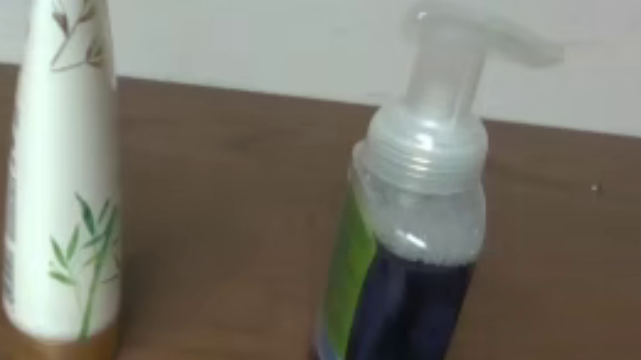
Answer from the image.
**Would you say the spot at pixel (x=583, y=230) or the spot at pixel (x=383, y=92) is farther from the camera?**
The spot at pixel (x=383, y=92)

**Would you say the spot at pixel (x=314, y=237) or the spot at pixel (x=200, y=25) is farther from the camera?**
The spot at pixel (x=200, y=25)

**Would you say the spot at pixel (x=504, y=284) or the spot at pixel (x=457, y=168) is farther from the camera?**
The spot at pixel (x=504, y=284)

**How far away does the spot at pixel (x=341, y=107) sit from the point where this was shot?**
~61.1 cm

